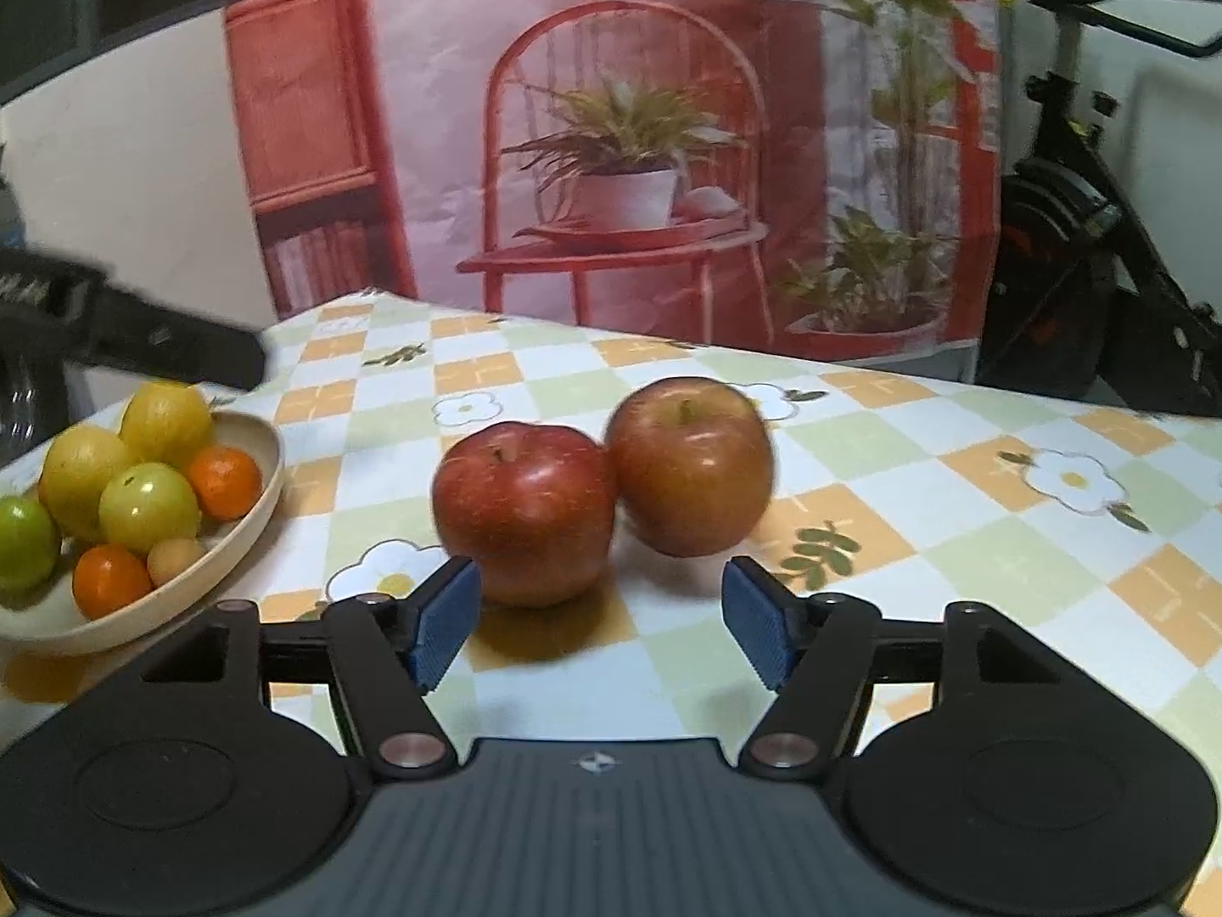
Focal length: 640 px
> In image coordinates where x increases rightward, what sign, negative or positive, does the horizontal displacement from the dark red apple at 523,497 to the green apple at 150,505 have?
Negative.
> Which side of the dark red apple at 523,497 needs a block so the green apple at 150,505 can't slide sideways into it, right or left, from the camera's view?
Left.
